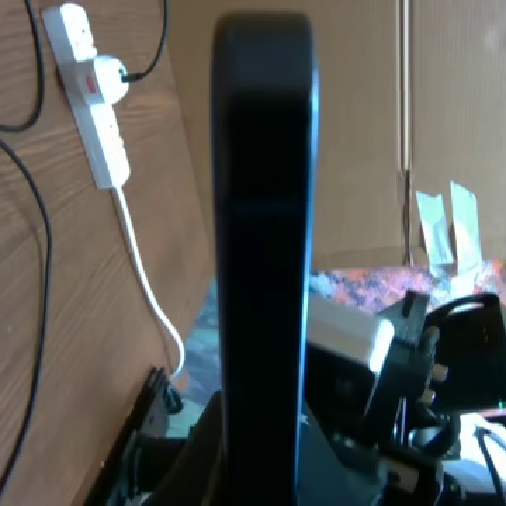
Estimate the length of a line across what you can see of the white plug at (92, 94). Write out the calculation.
Actual span ≈ 6.7 cm
Edges: (70, 102), (126, 83)
Apparent span = sqrt((126 - 70)^2 + (102 - 83)^2) = 59 px
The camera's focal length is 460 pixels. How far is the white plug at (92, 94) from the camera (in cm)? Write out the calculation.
Depth = focal length * actual span / apparent span = 460 * 6.7 / 59 = 52.2 cm
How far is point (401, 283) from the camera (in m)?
1.04
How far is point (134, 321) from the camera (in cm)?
64.3
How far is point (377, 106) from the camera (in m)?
0.87
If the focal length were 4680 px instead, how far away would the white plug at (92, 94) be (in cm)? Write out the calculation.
Depth = focal length * actual span / apparent span = 4680 * 6.7 / 59 = 531.5 cm
